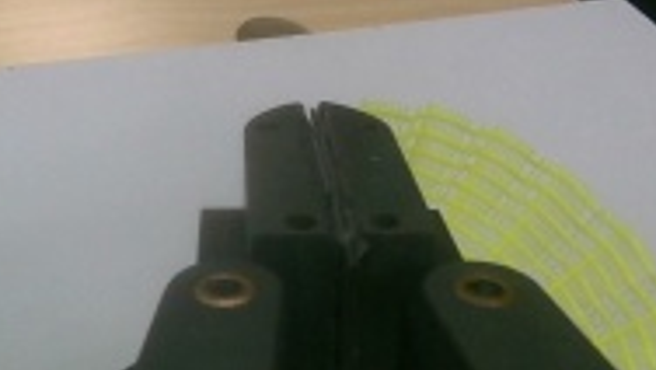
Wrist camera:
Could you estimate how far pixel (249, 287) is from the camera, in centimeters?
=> 7.4
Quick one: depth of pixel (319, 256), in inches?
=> 3.3
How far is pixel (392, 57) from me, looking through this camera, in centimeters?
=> 40.7
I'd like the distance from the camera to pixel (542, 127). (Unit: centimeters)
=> 40.0
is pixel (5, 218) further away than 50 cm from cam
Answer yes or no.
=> No
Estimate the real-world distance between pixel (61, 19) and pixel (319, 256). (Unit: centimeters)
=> 35.2
